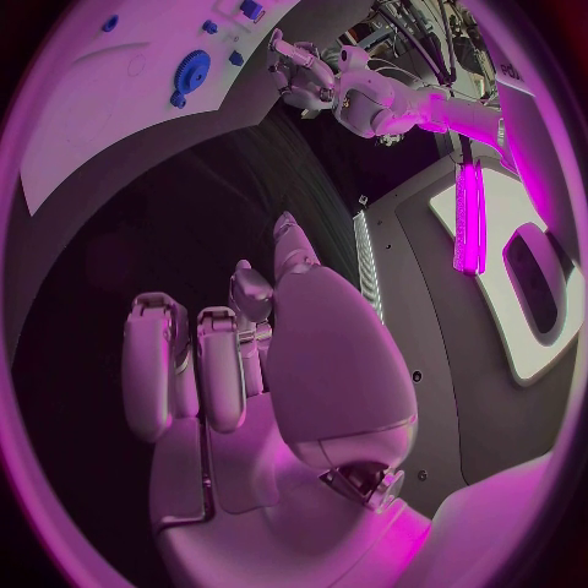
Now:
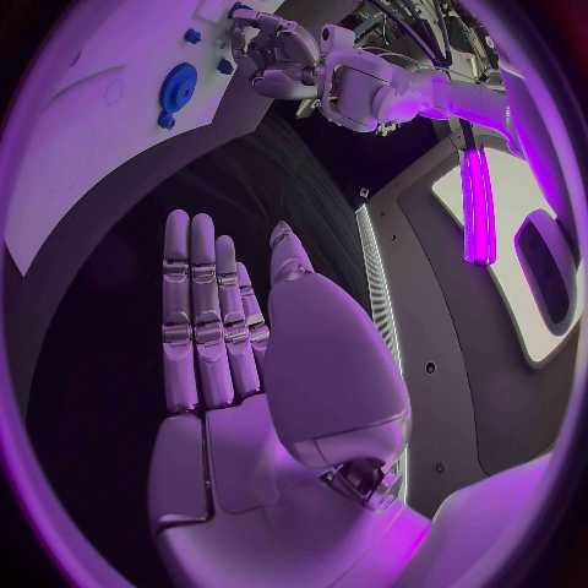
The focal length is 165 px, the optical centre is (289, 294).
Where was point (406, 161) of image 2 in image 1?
[406, 173]
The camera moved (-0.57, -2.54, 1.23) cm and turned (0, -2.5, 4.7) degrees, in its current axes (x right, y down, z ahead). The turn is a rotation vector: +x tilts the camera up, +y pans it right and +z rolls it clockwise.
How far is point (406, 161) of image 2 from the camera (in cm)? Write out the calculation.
Match in image 1: (406, 173)
Lens distortion: too large to triangulate
Depth ~ 201.0 cm
